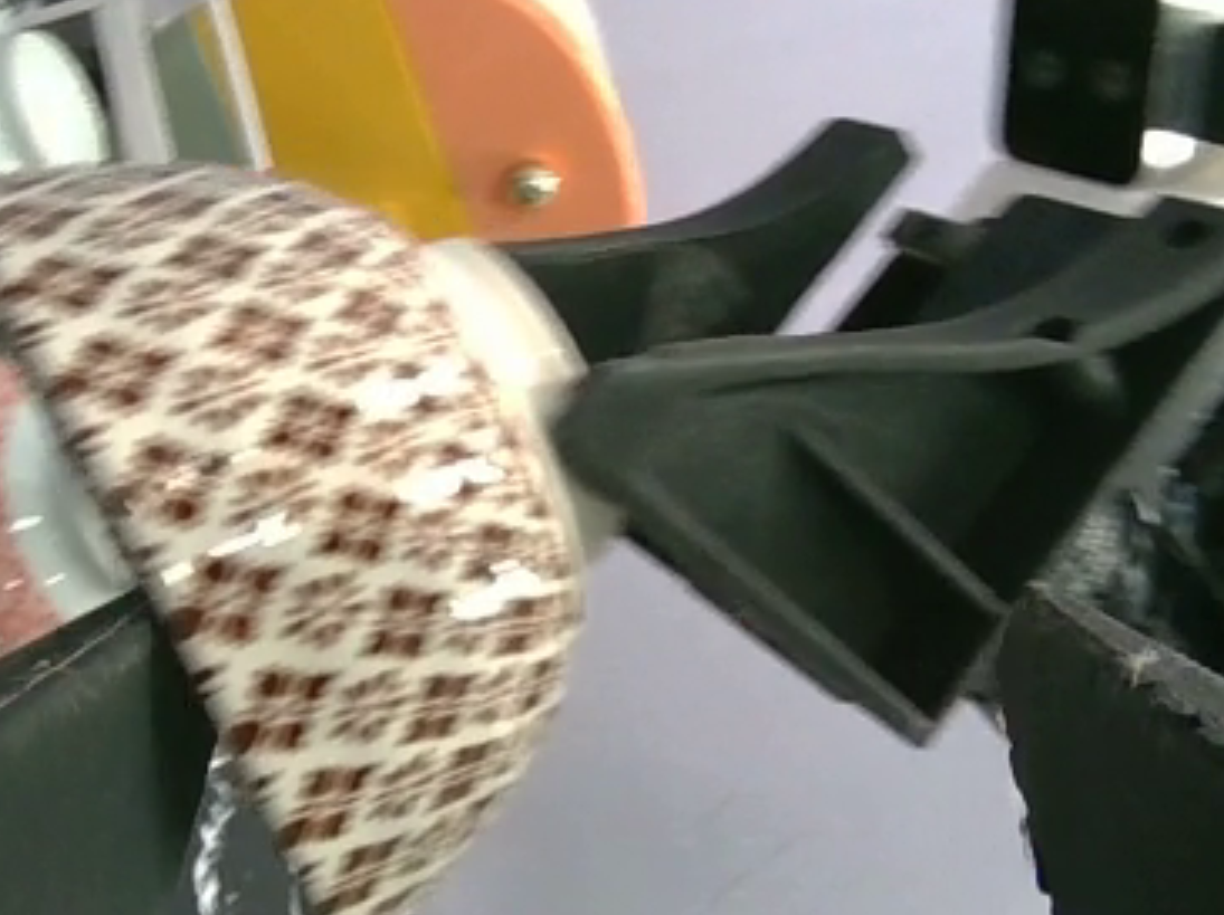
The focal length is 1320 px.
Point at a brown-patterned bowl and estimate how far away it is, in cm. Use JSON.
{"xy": [347, 521], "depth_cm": 13.5}
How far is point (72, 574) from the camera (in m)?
0.35
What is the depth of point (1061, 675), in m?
0.13
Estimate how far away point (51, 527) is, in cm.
34.2
